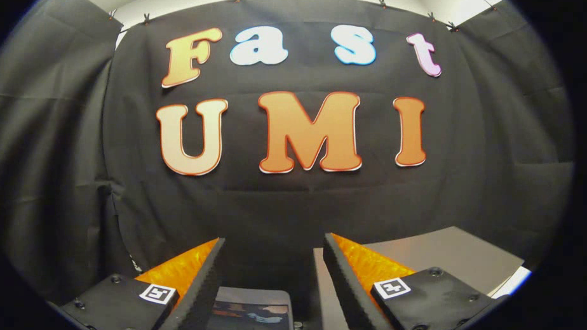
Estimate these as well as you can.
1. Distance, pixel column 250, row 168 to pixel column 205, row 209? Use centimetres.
Around 25.8 centimetres.
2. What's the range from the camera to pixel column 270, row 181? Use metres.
Around 0.709 metres.
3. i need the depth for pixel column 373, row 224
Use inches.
About 28.5 inches.
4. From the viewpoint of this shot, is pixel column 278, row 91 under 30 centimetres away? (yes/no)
no
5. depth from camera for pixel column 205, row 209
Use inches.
Roughly 28.1 inches.
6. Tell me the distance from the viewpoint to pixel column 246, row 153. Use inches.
Roughly 27.6 inches.
